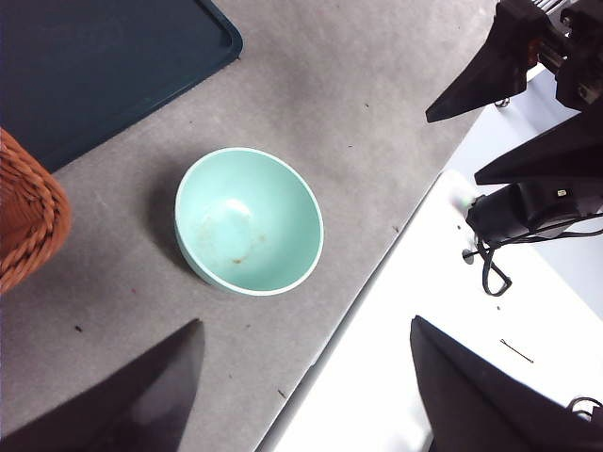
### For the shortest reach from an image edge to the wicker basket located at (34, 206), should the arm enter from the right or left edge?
Left.

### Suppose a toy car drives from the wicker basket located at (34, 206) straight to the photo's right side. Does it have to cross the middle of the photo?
Yes.

